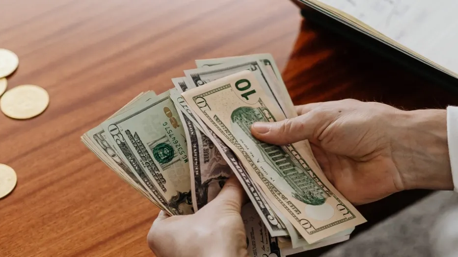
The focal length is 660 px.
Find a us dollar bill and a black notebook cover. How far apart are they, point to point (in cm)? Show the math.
Us dollar bill: pixel (270, 159), depth ≈ 52.9 cm
Black notebook cover: pixel (399, 58), depth ≈ 55.0 cm
Difference in the image plane ≈ 13.4 cm
Depth difference = 55.0 - 52.9 = 2.1 cm
Total distance = sqrt(difference in the image plane^2 + depth difference^2) = sqrt(13.4^2 + 2.1^2) = 13.6 cm
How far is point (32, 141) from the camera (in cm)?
52.0
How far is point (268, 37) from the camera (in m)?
0.60
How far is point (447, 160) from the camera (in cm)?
53.3
